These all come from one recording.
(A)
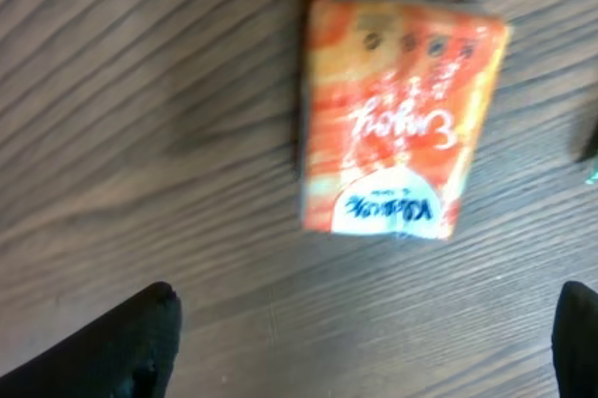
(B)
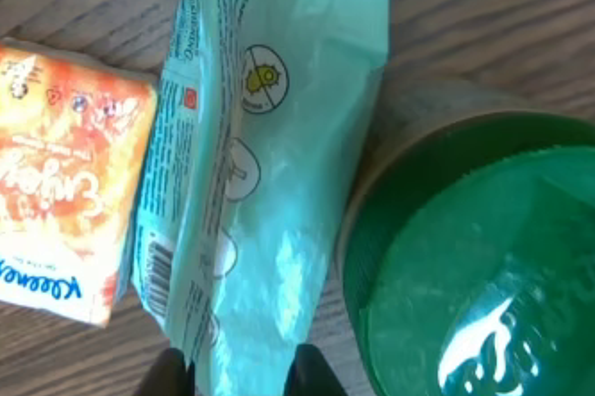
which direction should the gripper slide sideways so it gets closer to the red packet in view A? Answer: right
